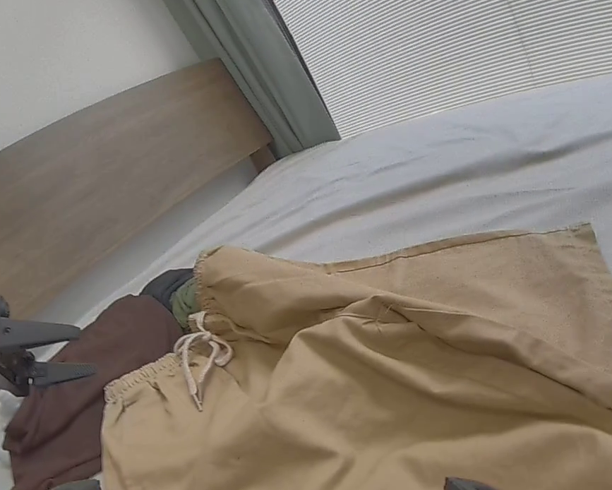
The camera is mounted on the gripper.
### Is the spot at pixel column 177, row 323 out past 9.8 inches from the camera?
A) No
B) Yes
B

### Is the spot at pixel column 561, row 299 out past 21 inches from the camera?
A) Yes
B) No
B

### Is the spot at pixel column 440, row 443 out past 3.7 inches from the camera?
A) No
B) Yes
B

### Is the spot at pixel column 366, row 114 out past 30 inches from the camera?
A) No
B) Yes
B

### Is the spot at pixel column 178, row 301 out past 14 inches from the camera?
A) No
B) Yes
B

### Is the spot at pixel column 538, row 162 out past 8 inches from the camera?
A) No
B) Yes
B

